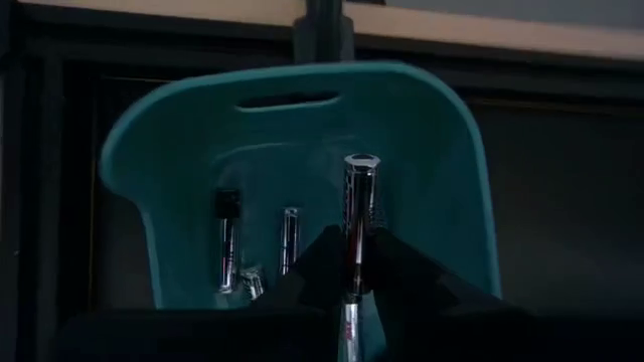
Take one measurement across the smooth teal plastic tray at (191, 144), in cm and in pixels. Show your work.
True span ≈ 10.6 cm
Edges: (115, 193), (486, 176)
Span in pixels = √((486 − 115)² + (193 − 176)²) = 371 px
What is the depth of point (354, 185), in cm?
10.0
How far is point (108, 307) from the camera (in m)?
0.137
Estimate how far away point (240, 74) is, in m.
0.086
